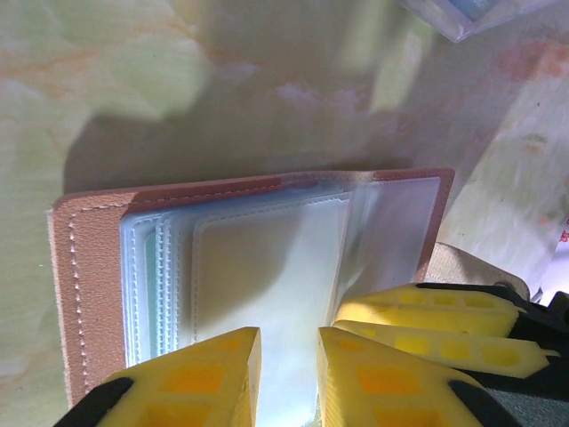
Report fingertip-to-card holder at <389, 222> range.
71 millimetres
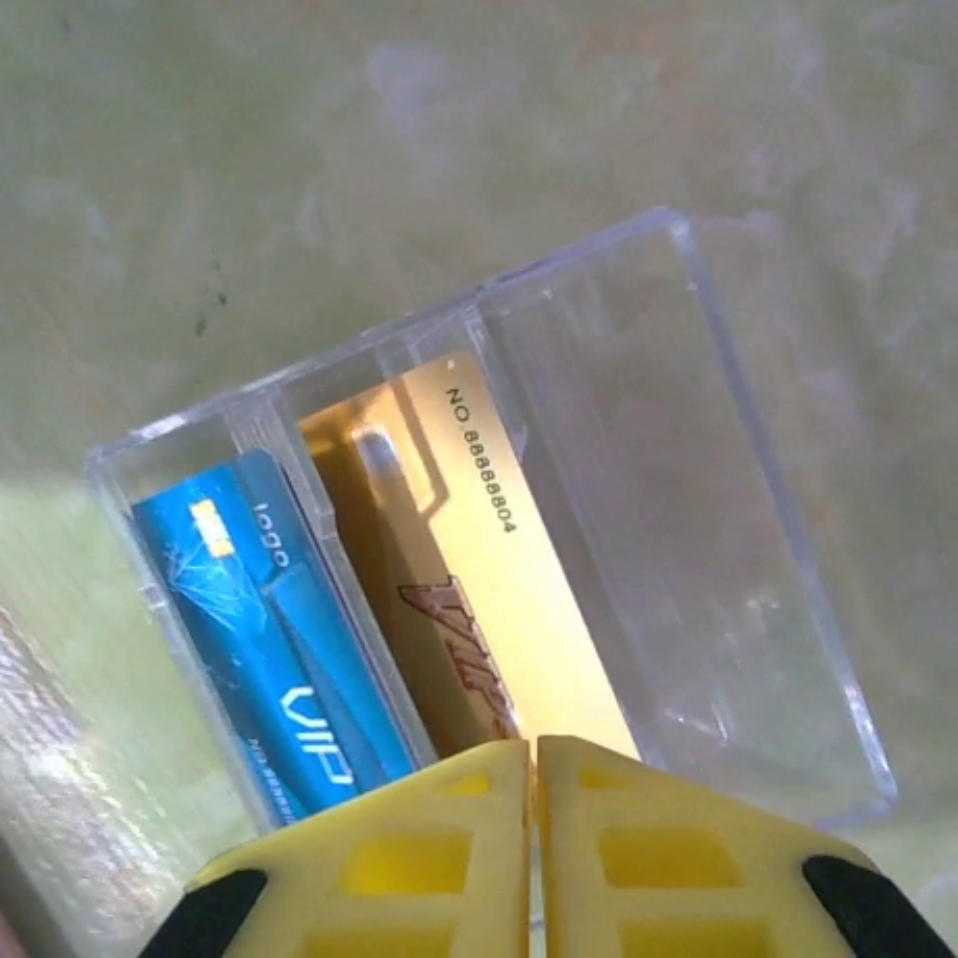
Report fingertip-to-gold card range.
53 millimetres
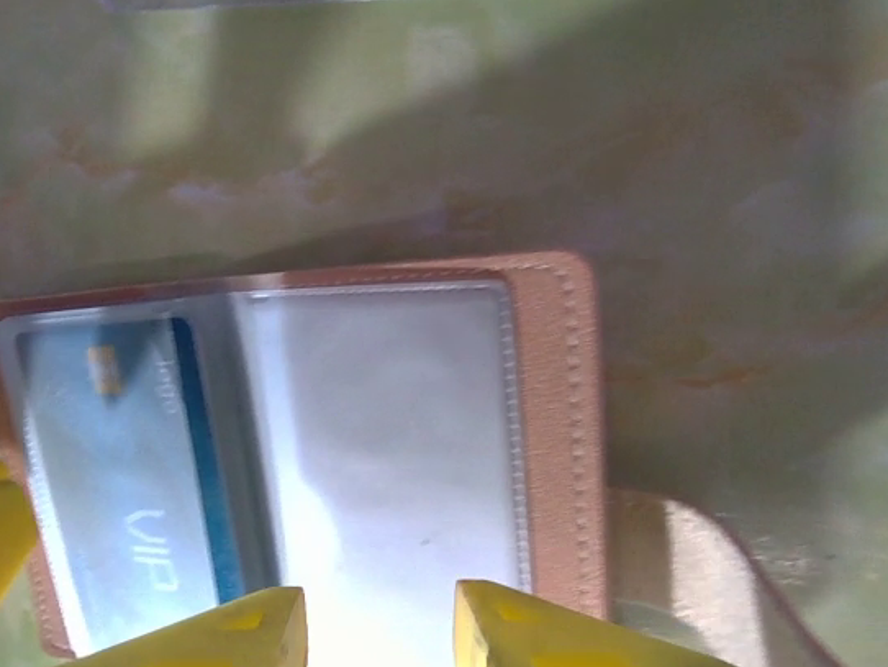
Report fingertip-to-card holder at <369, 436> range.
36 millimetres
